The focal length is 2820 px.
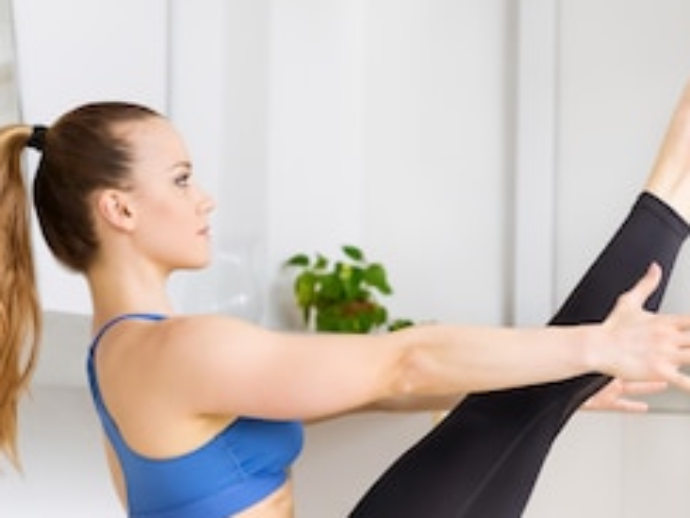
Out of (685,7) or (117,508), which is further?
(685,7)

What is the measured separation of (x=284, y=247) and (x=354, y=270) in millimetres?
215

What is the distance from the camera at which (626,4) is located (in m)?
8.49

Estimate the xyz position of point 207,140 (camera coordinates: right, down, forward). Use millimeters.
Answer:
(-354, -307, 7314)

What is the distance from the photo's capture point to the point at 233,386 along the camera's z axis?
3.51 m

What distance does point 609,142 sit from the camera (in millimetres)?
8476

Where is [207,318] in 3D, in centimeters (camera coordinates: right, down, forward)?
(-18, 8, 361)

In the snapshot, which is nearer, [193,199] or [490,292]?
[193,199]

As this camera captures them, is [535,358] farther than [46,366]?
No

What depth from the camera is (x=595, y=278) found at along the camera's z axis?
367cm

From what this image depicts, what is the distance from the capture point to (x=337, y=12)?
7639 millimetres

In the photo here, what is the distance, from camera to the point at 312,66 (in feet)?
24.7

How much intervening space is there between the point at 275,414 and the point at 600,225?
5029 mm

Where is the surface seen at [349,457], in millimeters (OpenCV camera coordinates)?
(10, 492, 6997)

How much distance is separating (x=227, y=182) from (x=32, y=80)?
801mm

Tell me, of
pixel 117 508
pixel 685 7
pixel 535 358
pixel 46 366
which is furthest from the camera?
pixel 685 7

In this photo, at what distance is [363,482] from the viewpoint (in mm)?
7002

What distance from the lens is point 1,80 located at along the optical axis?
6542 millimetres

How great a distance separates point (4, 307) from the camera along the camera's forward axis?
380 centimetres

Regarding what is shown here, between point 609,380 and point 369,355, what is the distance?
37 centimetres

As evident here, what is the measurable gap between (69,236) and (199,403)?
14.5 inches

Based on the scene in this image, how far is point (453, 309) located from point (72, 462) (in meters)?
1.66

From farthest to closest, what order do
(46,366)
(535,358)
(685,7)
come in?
(685,7), (46,366), (535,358)
